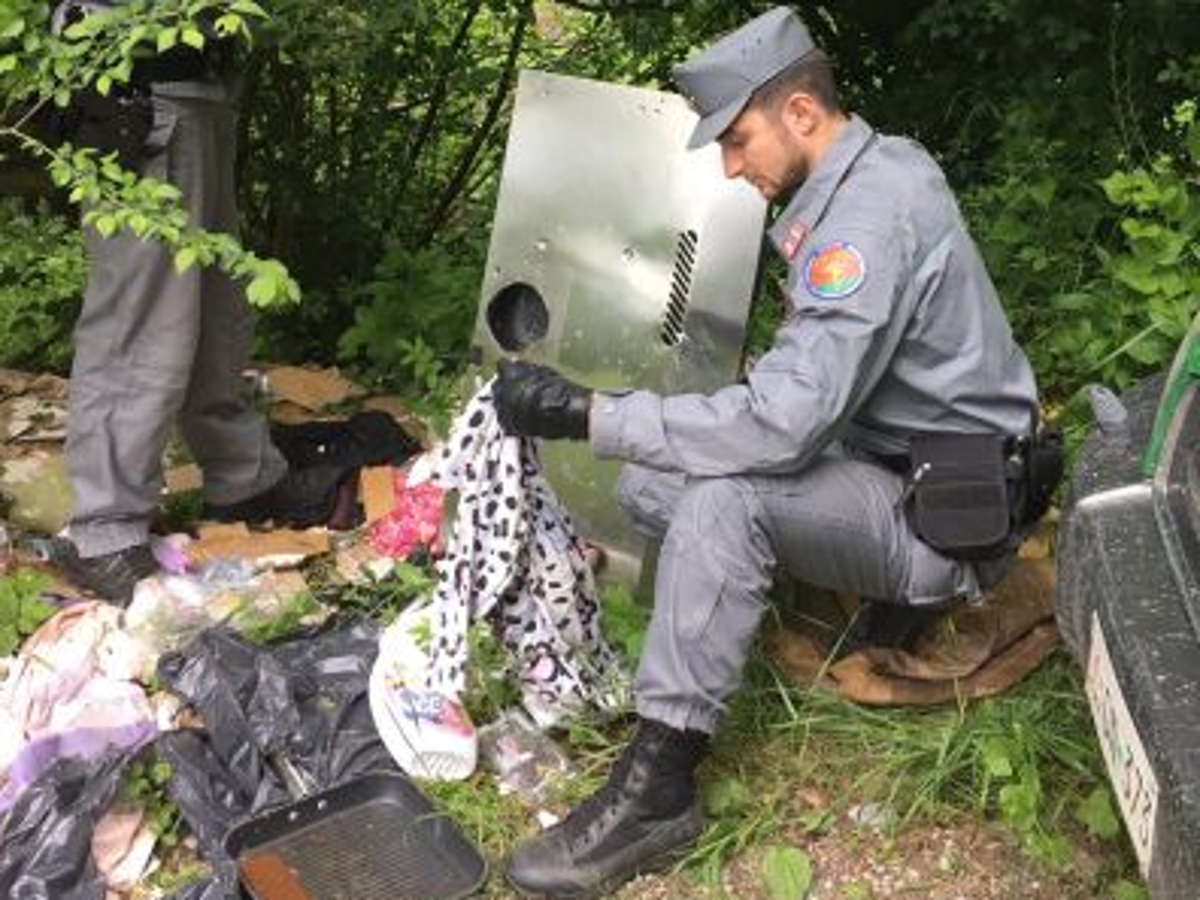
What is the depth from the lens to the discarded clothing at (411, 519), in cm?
387.9
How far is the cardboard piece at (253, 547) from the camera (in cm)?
394.7
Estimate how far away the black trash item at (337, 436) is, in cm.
438.7
